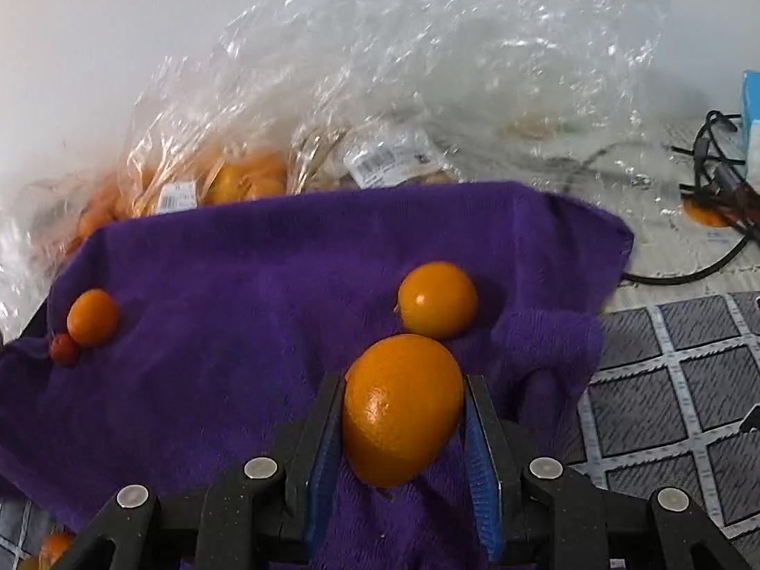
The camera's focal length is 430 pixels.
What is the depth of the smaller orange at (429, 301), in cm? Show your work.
Real size ≈ 3.4 cm
Edges: (397, 301), (478, 301)
Size in the image = 478 − 397 = 81 px
Distance = focal length × real size / size in the image = 430 × 3.4 / 81 = 18.0 cm
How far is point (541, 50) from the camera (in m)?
0.24
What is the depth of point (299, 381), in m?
0.19
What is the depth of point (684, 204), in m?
0.23
